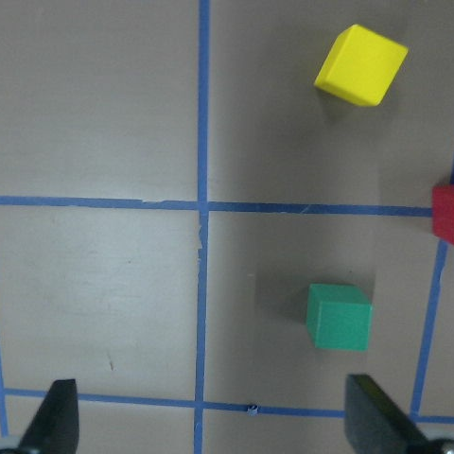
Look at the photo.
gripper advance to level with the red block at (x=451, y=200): 241 mm
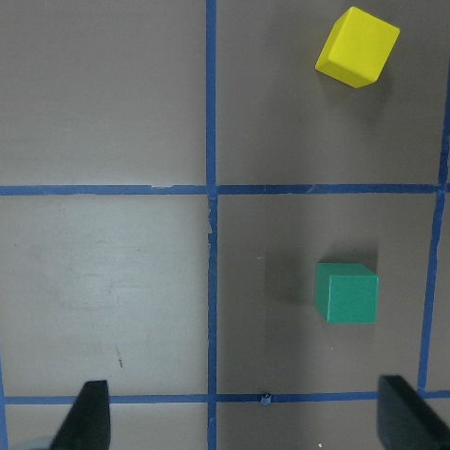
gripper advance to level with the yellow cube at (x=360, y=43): 249 mm
